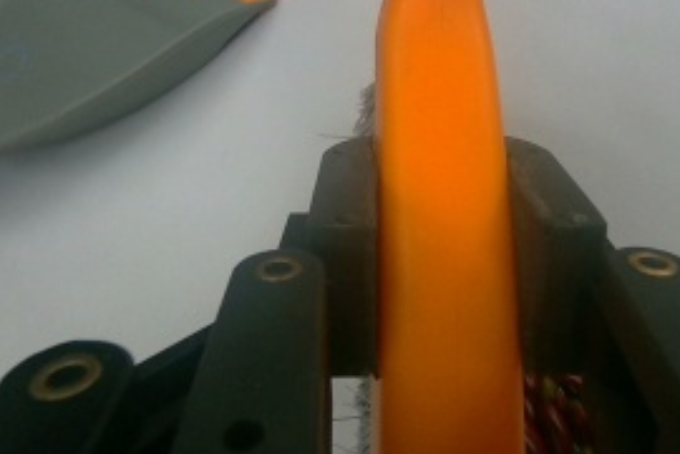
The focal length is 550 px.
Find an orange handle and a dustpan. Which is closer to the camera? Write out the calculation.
Orange handle: at (449, 377), depth ≈ 7.9 cm
Dustpan: at (46, 11), depth ≈ 25.6 cm
Comparison: 7.9 < 25.6
Answer: orange handle
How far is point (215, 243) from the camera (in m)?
0.193
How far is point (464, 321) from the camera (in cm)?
8.2
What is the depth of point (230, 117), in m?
0.214
